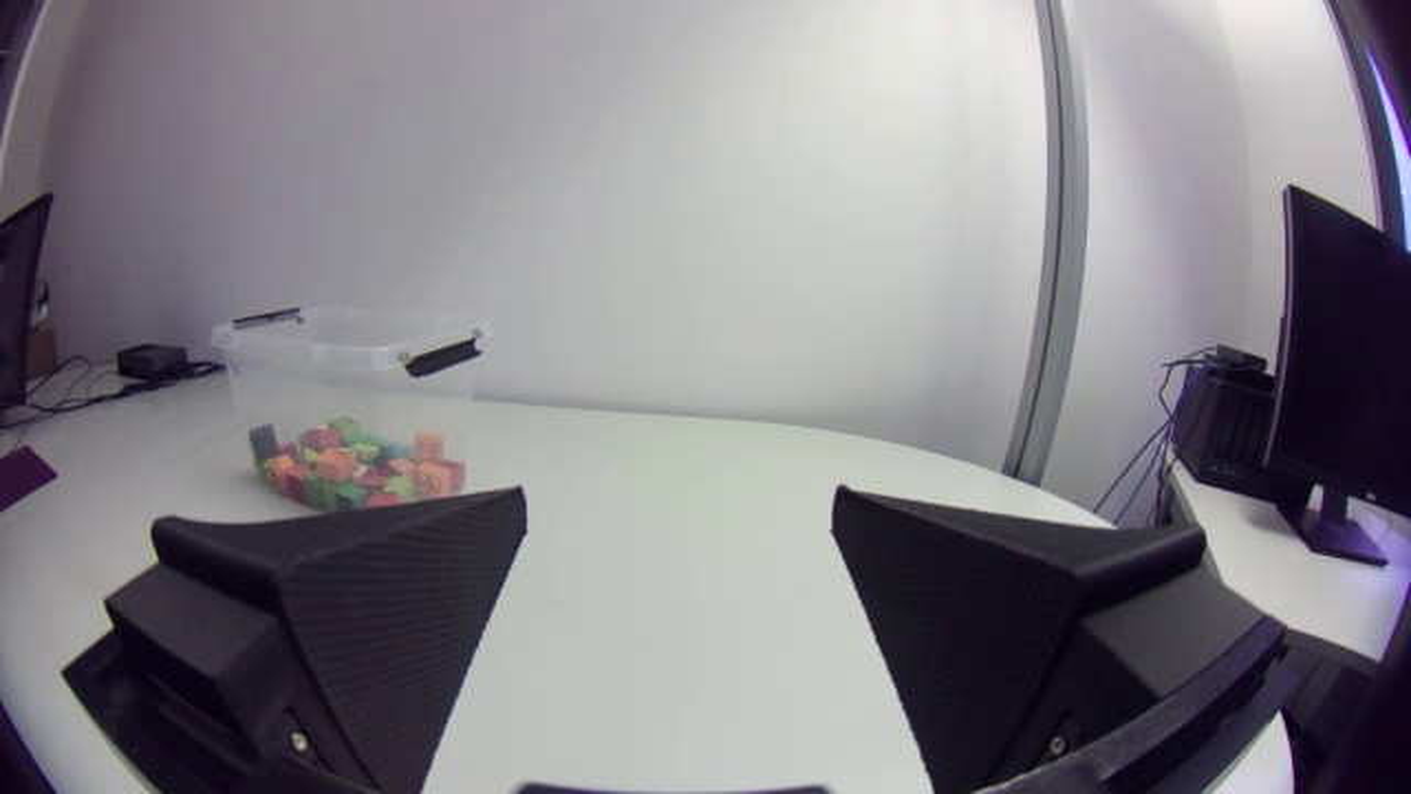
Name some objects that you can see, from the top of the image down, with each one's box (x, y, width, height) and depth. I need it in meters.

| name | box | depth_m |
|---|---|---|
| clear plastic container | [212, 307, 275, 202] | 0.337 |
| colored wooden block | [249, 423, 29, 38] | 0.377 |
| colored wooden block | [300, 428, 42, 24] | 0.353 |
| colored wooden block | [414, 432, 29, 31] | 0.416 |
| colored wooden block | [315, 448, 44, 35] | 0.357 |
| colored wooden block | [412, 463, 40, 35] | 0.425 |
| colored wooden block | [280, 465, 29, 38] | 0.381 |
| colored wooden block | [335, 483, 33, 29] | 0.366 |

